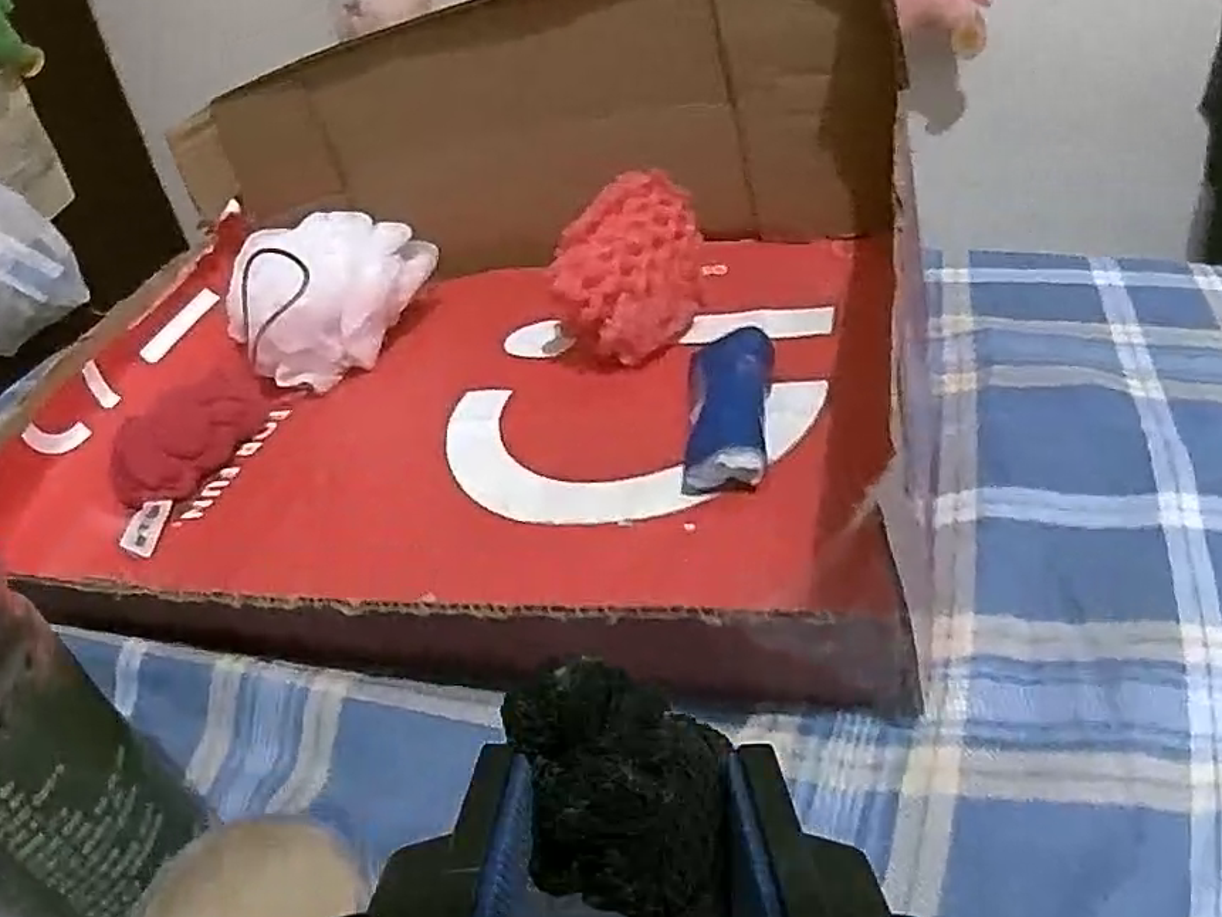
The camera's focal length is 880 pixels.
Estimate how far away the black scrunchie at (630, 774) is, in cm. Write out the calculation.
Real size ≈ 3.3 cm
Edge pixels: (614, 668), (618, 914)
Size in the image = √((618 − 614)² + (914 − 668)²) = 246 px
Depth = focal length × real size ÷ size in the image = 880 × 3.3 ÷ 246 = 11.8 cm
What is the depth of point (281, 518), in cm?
30.5
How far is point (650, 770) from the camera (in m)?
0.11
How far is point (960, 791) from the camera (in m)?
0.17
